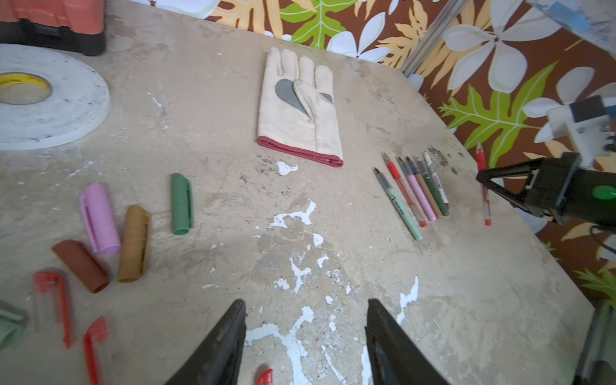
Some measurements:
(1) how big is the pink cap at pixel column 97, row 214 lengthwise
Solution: ~2.2 inches
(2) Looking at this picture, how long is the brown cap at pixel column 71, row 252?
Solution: ~1.7 inches
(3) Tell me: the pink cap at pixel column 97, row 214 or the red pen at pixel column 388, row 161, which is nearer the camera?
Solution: The pink cap
